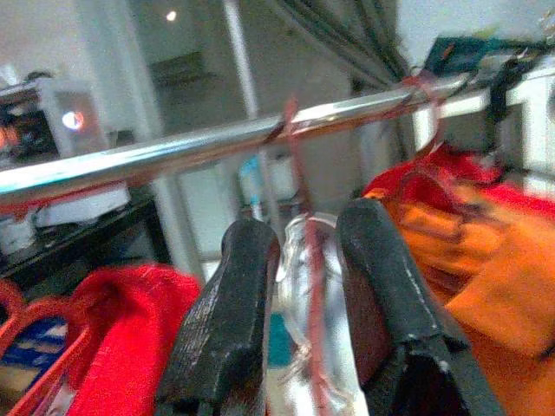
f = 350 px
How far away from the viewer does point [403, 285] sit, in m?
0.064m
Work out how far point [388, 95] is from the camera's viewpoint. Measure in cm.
31.9cm
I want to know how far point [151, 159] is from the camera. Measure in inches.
8.7in
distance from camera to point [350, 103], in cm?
30.1cm
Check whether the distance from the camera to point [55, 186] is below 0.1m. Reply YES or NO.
NO
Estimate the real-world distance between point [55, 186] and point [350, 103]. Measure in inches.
8.9in
